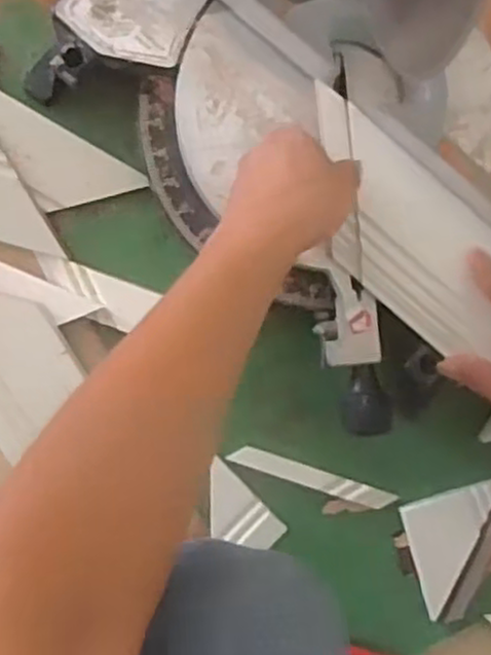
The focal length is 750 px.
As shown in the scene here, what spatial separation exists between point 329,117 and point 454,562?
393mm

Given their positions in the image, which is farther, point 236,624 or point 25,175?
point 25,175

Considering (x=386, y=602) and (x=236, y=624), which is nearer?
(x=236, y=624)

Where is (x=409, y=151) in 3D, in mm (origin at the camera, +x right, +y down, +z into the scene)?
(124, -135, 576)

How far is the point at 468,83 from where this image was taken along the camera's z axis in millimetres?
595

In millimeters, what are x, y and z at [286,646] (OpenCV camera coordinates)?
(19, 152, 380)

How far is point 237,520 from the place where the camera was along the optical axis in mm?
651

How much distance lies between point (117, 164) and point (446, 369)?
31.8 centimetres

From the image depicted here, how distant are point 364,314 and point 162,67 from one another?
0.251m

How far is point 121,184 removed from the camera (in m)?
0.641

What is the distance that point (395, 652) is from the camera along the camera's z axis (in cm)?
68.7

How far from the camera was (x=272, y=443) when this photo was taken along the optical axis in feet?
2.197

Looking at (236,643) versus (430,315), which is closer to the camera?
(236,643)

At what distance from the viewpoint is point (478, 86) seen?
597 mm

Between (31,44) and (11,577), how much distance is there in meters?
0.516

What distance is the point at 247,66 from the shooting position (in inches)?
22.87

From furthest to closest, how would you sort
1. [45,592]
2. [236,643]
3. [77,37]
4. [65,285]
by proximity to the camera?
[65,285], [77,37], [236,643], [45,592]

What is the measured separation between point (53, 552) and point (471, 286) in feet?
1.323

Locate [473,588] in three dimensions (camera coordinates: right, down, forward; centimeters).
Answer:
(19.3, 22.1, 68.5)

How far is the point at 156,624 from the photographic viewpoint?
36.8 cm

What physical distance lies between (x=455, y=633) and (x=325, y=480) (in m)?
0.172

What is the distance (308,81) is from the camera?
58.6 cm

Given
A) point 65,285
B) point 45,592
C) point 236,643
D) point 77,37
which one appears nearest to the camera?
point 45,592
